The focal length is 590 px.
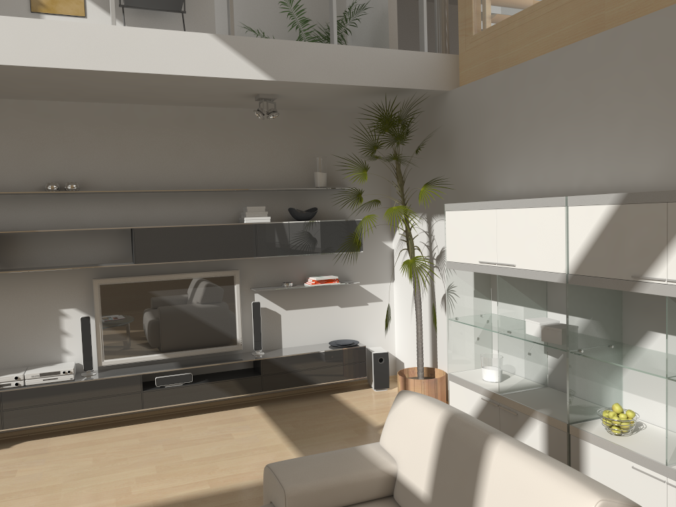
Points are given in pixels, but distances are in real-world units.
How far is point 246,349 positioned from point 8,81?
288 centimetres

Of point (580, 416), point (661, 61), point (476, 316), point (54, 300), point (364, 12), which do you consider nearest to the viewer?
point (661, 61)

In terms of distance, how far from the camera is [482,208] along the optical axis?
3857mm

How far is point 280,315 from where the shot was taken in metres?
5.54

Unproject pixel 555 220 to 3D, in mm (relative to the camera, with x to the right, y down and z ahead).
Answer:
(1207, -185, 3249)

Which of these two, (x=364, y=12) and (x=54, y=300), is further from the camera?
(x=364, y=12)

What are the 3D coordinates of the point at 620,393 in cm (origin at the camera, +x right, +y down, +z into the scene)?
(163, 80, 337)

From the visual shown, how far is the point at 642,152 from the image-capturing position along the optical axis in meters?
3.17

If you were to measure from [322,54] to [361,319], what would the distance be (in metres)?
2.62

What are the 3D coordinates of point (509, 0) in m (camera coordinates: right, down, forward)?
(1.25, -1.84, 4.26)

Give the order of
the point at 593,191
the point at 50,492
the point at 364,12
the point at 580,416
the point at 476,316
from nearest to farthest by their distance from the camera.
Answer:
the point at 580,416 < the point at 593,191 < the point at 50,492 < the point at 476,316 < the point at 364,12

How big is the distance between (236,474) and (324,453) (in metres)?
1.38

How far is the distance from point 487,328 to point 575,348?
75 centimetres

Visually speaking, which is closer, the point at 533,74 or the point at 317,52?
the point at 533,74

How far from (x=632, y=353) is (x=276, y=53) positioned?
10.1ft

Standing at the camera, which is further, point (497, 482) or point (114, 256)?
point (114, 256)

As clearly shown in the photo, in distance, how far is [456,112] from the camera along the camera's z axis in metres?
4.78

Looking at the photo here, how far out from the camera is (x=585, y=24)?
142 inches

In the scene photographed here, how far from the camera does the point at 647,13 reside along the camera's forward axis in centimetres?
320

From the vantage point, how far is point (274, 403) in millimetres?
5366

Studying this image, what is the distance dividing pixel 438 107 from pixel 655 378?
2818 millimetres

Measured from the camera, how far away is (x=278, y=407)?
207 inches

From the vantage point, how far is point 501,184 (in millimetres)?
4291
